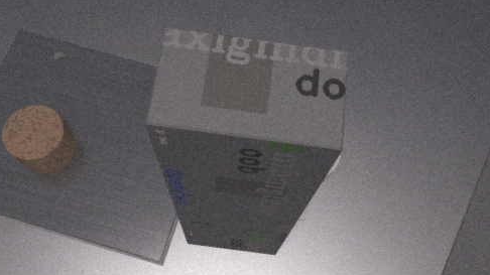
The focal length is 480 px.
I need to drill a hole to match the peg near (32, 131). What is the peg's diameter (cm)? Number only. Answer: 4.4
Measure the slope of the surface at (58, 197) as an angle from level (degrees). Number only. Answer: 0
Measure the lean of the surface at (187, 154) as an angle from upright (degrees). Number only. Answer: 0
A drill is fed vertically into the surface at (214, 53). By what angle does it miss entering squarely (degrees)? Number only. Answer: 0
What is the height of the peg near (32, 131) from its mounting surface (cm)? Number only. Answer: 3.0
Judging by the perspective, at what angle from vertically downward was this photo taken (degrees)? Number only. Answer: 23
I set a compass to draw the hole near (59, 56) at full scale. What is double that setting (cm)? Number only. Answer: 0.9
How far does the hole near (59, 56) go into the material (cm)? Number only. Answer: 0.7
